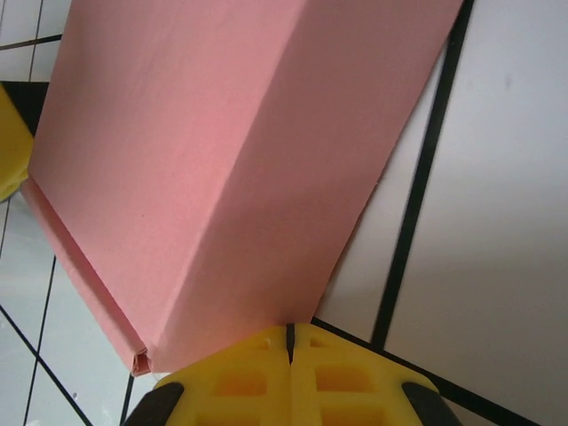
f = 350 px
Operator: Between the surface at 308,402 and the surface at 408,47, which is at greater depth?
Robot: surface at 408,47
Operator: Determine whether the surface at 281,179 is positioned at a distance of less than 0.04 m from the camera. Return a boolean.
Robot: false
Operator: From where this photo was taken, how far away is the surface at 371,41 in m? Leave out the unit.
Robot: 0.071
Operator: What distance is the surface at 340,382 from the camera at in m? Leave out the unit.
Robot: 0.072
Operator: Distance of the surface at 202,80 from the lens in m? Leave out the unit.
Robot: 0.074
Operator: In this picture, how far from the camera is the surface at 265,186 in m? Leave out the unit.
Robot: 0.072
